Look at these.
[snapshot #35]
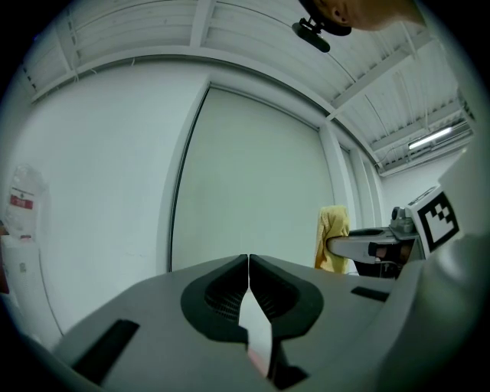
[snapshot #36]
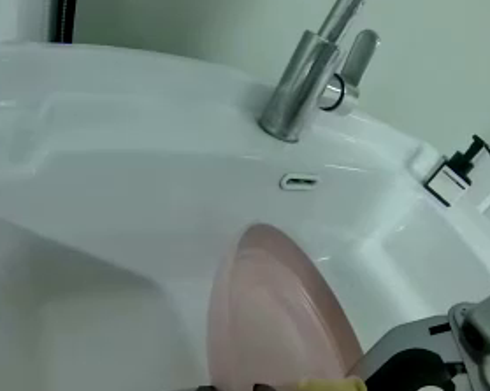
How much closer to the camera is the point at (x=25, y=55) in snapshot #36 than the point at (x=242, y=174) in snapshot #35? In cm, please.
66.8 cm.

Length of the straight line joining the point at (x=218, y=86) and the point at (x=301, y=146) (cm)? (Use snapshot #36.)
10.9 cm.

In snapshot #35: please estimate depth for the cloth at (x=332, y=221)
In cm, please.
15.6 cm.

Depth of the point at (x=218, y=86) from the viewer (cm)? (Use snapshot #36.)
27.4 cm.

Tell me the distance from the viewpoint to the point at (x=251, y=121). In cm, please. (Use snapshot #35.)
101.4 cm.

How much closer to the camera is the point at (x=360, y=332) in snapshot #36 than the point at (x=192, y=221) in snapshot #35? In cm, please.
33.5 cm.

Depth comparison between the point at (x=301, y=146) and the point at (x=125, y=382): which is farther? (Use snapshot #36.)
The point at (x=301, y=146).

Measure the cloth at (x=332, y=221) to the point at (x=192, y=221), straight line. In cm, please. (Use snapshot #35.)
68.2 cm.

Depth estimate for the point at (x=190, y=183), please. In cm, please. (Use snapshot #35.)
69.6 cm.

